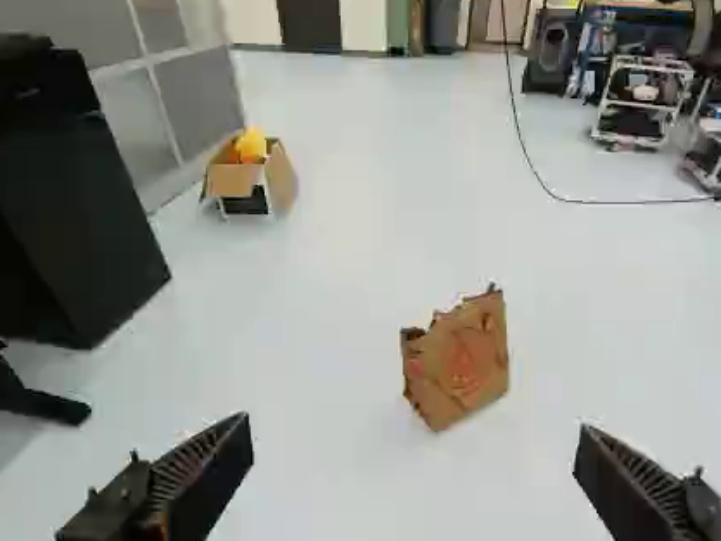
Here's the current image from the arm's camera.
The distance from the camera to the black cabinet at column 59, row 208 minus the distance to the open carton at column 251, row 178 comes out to -0.73m.
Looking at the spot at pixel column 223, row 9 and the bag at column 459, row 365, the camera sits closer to the bag at column 459, row 365.
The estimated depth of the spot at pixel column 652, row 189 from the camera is 2.51m.
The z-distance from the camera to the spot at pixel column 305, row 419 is 1.17m.
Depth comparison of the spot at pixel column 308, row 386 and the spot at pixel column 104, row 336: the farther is the spot at pixel column 104, row 336.
